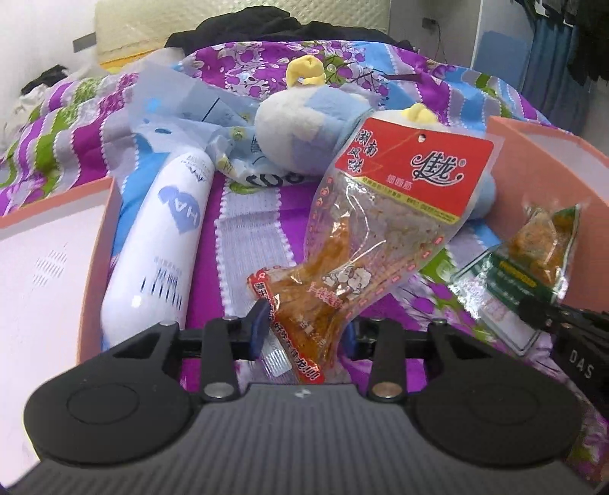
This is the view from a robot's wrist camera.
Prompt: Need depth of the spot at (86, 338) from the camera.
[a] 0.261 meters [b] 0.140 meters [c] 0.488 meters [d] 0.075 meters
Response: [b] 0.140 meters

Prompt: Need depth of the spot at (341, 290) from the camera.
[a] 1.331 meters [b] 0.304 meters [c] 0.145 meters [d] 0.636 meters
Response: [c] 0.145 meters

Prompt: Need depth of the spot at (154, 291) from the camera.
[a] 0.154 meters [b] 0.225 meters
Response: [a] 0.154 meters

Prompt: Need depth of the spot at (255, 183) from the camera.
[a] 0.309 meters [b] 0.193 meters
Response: [a] 0.309 meters

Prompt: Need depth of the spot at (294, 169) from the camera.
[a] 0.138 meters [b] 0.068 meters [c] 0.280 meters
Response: [c] 0.280 meters

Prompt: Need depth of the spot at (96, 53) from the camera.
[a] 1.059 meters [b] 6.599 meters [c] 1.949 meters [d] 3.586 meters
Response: [a] 1.059 meters

